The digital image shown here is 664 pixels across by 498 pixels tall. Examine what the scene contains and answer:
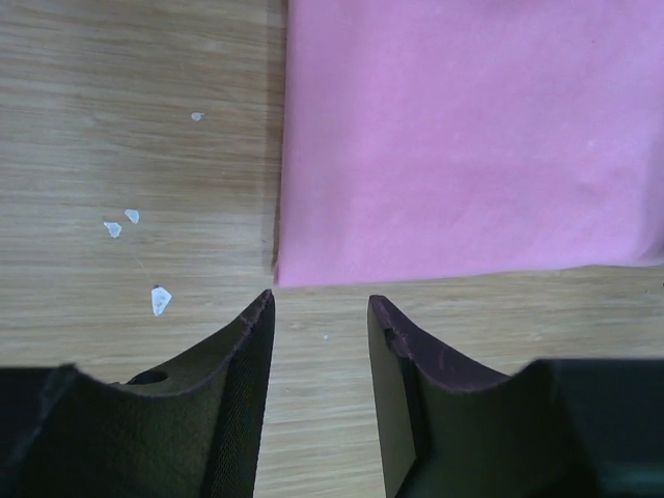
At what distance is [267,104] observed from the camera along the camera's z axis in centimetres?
16.8

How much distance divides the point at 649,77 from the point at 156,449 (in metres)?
0.24

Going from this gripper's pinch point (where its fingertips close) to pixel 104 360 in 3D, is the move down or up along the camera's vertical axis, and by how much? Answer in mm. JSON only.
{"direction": "down", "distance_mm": 37}

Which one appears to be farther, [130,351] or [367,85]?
[130,351]

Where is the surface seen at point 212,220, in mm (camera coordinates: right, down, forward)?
(-55, -14, 185)

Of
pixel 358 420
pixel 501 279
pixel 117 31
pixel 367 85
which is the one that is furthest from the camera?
pixel 358 420

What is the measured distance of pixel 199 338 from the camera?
0.699 feet

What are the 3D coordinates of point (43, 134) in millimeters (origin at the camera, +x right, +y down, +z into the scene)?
(-110, -44, 153)

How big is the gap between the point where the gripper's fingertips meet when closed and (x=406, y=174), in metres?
0.07

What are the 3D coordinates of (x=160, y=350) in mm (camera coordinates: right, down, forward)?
(-89, 51, 210)

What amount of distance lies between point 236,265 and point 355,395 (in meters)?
0.12

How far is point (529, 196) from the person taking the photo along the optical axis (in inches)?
7.77

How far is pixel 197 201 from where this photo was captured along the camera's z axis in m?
0.18

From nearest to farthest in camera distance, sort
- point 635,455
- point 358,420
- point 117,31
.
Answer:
point 635,455 < point 117,31 < point 358,420

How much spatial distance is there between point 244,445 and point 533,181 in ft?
0.58

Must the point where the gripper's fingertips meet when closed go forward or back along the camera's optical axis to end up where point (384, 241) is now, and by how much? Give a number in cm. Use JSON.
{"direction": "forward", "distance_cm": 4.5}

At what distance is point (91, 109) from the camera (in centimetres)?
15.3

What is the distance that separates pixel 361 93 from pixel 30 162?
5.30 inches

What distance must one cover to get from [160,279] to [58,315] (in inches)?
1.95

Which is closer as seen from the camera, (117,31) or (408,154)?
(117,31)

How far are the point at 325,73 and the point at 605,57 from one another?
124 mm

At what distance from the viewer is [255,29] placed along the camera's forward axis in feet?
0.51

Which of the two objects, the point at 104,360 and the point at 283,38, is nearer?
the point at 283,38

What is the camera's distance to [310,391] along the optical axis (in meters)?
0.25

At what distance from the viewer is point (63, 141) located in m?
0.16

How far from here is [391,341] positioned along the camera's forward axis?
9.7 cm

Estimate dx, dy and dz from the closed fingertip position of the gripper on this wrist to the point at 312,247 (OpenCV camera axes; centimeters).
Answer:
(-0.6, -2.0, 4.5)
